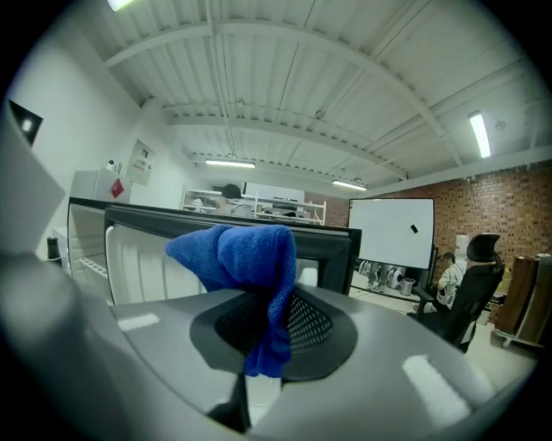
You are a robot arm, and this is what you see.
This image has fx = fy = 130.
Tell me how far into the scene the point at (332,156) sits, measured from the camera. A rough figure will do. 260 cm
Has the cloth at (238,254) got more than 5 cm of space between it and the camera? Yes
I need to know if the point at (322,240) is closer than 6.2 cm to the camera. No
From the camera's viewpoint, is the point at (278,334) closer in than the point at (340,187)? Yes
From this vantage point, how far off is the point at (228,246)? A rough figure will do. 8 cm
